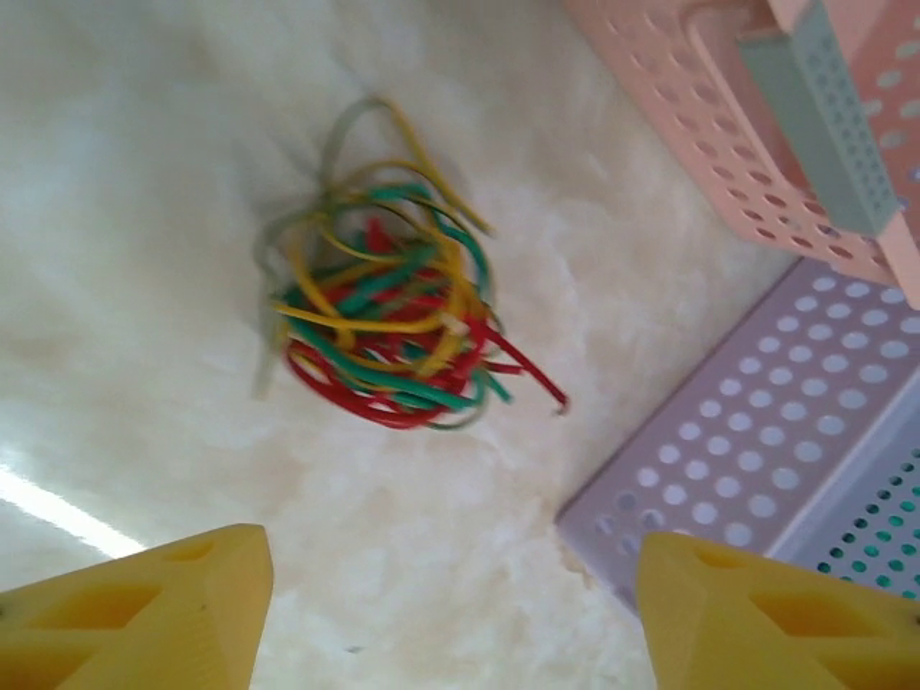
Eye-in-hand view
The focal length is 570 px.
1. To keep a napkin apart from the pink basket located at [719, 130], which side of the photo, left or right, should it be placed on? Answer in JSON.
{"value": "left"}
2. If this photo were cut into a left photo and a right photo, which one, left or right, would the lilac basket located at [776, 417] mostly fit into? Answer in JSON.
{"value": "right"}
